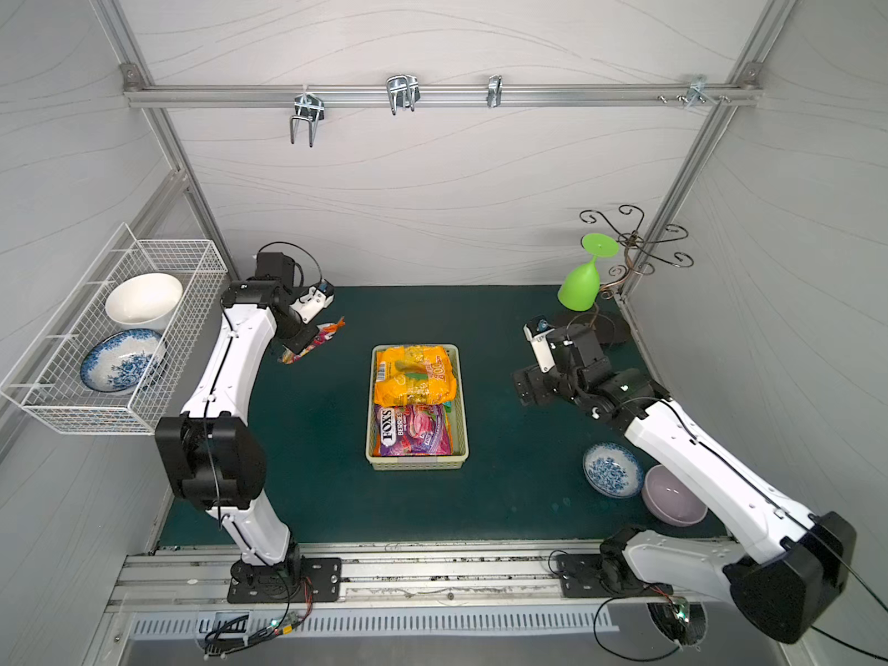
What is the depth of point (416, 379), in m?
0.92
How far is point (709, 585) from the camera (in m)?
0.51
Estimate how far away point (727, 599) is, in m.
0.49
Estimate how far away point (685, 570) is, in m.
0.55
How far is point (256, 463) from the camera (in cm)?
50.2
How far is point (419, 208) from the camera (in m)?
1.09
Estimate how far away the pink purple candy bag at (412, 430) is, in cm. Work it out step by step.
Endpoints: (412, 403), (412, 456)
Actual span ≈ 11.8 cm
Span in pixels = 456 - 403 = 53 px
Focal length ≈ 410 px
Depth = focal length * actual span / span in pixels = 410 * 11.8 / 53 = 91.3 cm
